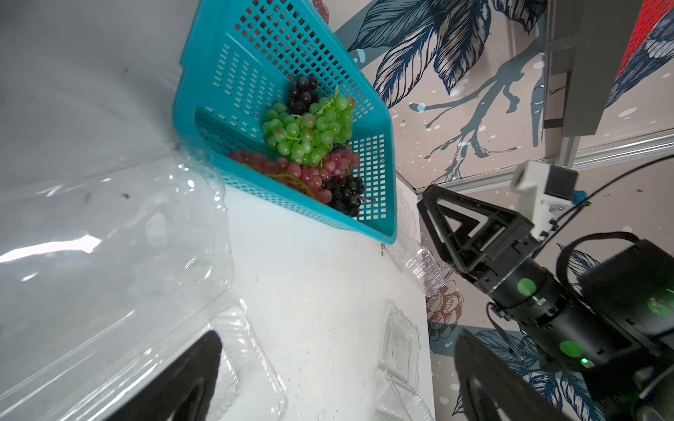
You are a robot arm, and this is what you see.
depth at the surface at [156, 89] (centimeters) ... 24.4
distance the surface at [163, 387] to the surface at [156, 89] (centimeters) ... 27.6
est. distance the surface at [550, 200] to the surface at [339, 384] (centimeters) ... 37.7
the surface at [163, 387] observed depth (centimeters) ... 6.6
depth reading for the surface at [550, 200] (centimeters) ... 23.6
